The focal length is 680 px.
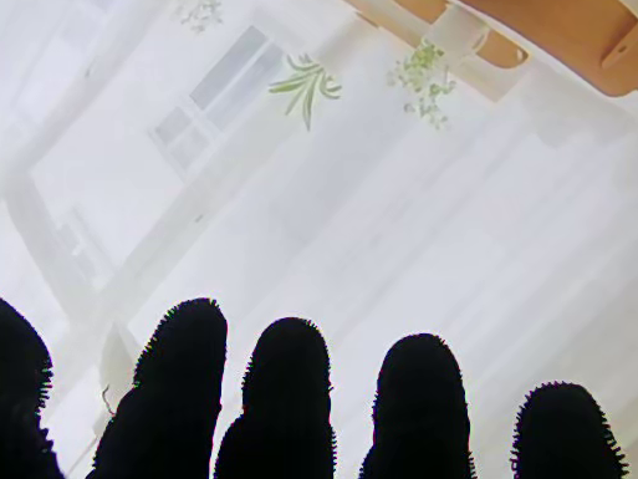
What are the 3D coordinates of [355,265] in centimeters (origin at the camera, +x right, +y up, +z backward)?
(2.7, -2.1, -54.3)

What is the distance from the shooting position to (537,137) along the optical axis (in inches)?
19.82

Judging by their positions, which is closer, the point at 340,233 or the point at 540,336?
the point at 540,336

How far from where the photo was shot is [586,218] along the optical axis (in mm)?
481

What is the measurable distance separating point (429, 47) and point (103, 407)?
0.429 m

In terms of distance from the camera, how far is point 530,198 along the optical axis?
0.498 meters

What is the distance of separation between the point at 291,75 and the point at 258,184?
0.351ft

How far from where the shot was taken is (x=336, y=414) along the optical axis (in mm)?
524

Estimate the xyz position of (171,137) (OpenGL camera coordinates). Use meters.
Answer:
(-0.148, 0.101, -0.670)

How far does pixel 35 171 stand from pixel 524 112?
0.530 metres

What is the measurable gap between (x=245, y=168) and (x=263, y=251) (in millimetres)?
82

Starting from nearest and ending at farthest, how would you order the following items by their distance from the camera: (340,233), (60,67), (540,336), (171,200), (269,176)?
(540,336) → (340,233) → (269,176) → (171,200) → (60,67)

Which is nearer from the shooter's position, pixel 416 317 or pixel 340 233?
pixel 416 317

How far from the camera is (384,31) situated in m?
0.586

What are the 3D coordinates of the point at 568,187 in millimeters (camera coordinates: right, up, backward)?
(173, 36, -489)

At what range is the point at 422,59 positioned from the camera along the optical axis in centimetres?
55.9

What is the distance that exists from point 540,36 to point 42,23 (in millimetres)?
577

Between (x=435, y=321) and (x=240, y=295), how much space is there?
170 mm

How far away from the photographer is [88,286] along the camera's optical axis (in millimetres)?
661

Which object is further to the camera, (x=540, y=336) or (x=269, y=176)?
(x=269, y=176)

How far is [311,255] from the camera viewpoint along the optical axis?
1.841 feet

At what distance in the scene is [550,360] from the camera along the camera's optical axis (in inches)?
18.61

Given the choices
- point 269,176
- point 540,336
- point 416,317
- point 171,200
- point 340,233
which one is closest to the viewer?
point 540,336
